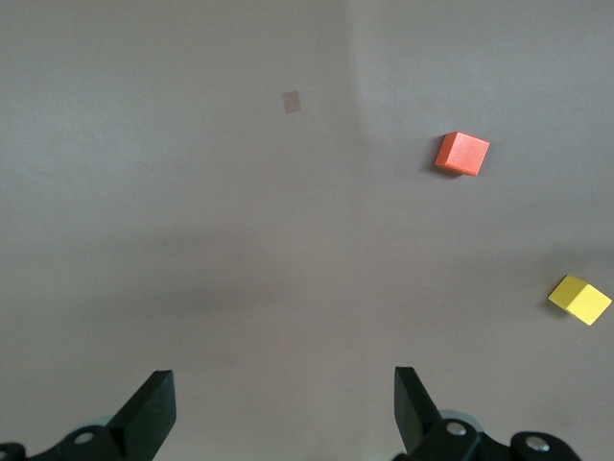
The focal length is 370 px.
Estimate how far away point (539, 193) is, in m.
0.568
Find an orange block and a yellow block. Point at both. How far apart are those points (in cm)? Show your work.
Orange block: at (461, 155), depth ~ 51.8 cm
Yellow block: at (579, 300), depth ~ 55.9 cm
Difference in the image plane ~ 28.8 cm
Depth difference = 55.9 - 51.8 = 4.1 cm
Total distance = sqrt(difference in the image plane**2 + depth difference**2) = sqrt(28.8**2 + 4.1**2) = 29.1 cm
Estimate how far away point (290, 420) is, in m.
0.650
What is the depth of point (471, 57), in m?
0.531
